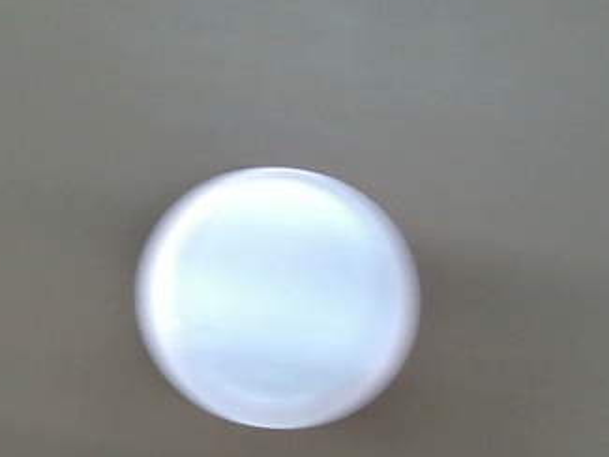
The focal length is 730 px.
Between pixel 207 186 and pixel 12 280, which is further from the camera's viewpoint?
pixel 12 280

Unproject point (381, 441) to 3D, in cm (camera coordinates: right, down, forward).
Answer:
(5.5, 15.5, 52.7)

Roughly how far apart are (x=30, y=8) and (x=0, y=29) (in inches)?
1.04

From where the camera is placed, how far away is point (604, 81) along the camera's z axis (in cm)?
49.4

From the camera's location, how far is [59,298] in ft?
1.711

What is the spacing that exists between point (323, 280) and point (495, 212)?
12.5cm

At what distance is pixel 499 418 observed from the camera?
0.522 m

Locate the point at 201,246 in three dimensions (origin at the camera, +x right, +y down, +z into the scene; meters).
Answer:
(-0.073, 0.013, 0.509)

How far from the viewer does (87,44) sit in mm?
499

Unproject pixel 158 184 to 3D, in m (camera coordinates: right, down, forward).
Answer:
(-0.104, -0.031, 0.510)

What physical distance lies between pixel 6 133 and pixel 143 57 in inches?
4.50

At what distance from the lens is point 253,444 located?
0.530 meters

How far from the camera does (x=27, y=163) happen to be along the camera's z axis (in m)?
0.510

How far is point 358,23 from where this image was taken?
0.493 m

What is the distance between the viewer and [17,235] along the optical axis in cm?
51.7

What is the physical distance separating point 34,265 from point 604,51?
417mm

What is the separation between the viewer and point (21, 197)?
0.513 metres

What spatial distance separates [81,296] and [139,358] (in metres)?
0.063

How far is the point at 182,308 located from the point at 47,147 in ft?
0.493
